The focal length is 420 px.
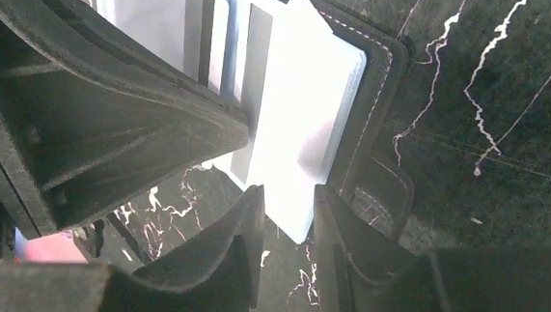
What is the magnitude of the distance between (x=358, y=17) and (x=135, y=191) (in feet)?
0.331

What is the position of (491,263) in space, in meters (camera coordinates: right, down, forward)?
(0.017, 0.009, 0.033)

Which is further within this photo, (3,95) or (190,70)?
(190,70)

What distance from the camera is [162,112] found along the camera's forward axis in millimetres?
146

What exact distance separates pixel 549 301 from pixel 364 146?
0.116 metres

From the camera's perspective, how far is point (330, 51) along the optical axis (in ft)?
0.423

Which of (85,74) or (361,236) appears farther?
(85,74)

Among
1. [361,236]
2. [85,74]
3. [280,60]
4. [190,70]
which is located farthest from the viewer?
[190,70]

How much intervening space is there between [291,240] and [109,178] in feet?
0.296

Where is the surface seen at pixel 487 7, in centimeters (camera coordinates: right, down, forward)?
(5.5, -3.8, 10.3)

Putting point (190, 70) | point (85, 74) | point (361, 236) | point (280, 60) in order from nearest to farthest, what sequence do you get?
point (361, 236)
point (85, 74)
point (280, 60)
point (190, 70)

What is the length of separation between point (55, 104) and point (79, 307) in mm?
111

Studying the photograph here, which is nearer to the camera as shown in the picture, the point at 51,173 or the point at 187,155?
the point at 51,173

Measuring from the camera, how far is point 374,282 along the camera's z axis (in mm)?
55

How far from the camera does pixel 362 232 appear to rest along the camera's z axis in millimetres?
95

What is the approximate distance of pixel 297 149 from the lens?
157mm

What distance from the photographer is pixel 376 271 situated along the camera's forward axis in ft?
0.226

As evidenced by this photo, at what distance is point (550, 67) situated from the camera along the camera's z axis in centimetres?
9.9

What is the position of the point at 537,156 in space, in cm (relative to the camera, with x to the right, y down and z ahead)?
(7.1, 0.0, 11.0)

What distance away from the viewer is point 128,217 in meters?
0.346

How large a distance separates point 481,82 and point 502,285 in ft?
0.310

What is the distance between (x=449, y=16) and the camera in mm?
110

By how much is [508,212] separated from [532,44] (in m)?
0.051
